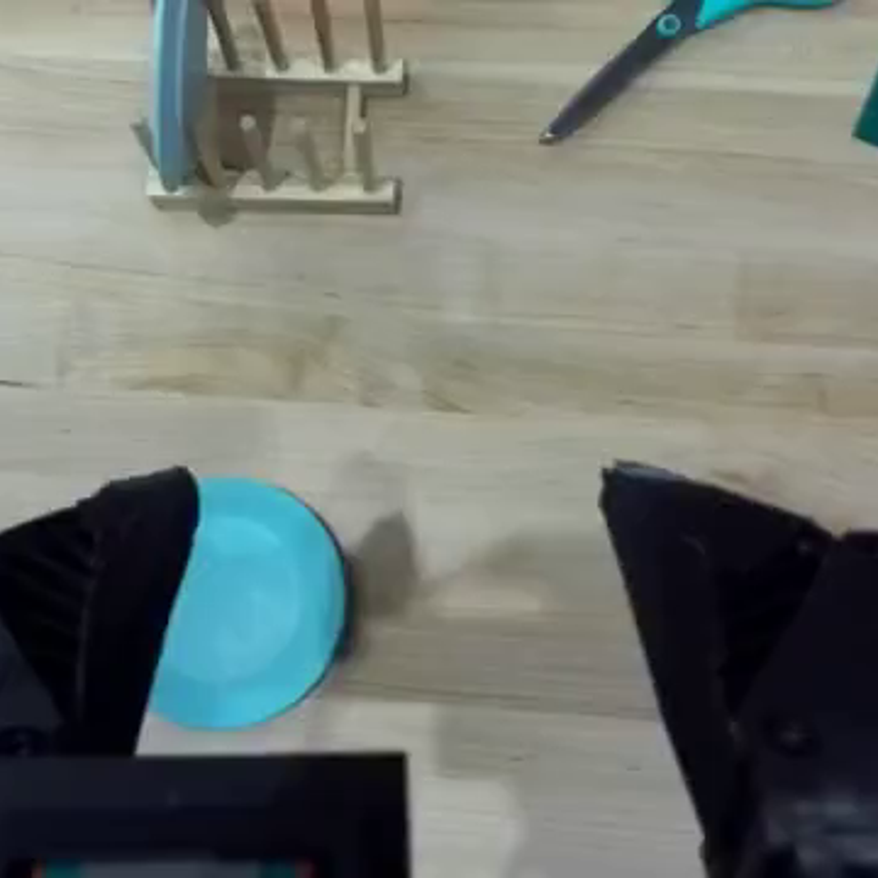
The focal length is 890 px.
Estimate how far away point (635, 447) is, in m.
0.428
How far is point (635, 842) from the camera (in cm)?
39.2
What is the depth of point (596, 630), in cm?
41.2
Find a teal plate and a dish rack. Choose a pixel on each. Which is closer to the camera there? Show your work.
Teal plate: pixel (242, 601), depth ≈ 41.5 cm
Dish rack: pixel (286, 123), depth ≈ 46.5 cm
Depths: 41.5 < 46.5
Answer: teal plate
